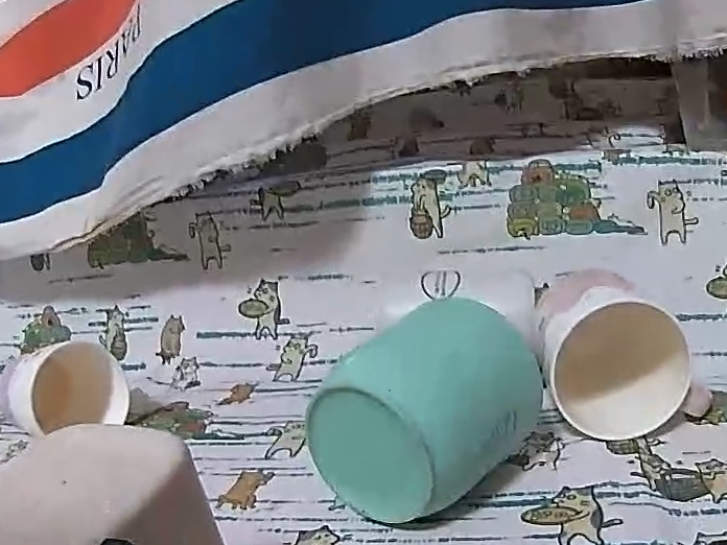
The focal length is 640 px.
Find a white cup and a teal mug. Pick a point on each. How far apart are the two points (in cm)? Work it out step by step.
White cup: pixel (616, 357), depth ≈ 36.7 cm
Teal mug: pixel (436, 400), depth ≈ 26.4 cm
Gap across the image ≈ 11.0 cm
Depth gap = 36.7 - 26.4 = 10.3 cm
Straight-line distance = sqrt(gap across the image^2 + depth gap^2) = sqrt(11.0^2 + 10.3^2) = 15.1 cm
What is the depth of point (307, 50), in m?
0.410
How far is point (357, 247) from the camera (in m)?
0.525
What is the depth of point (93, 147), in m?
0.473
